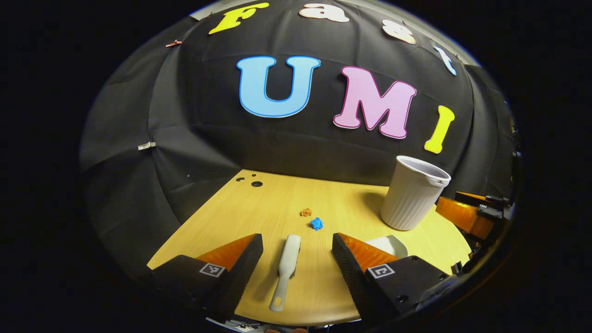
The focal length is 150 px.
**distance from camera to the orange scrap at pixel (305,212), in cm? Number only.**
43.6

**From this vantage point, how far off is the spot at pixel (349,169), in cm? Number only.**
60.6

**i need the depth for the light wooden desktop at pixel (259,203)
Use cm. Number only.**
46.9

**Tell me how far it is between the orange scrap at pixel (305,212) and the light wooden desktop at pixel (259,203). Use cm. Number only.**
15.7

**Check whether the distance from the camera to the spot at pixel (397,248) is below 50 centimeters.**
Yes

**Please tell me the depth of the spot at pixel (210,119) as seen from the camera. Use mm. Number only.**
522

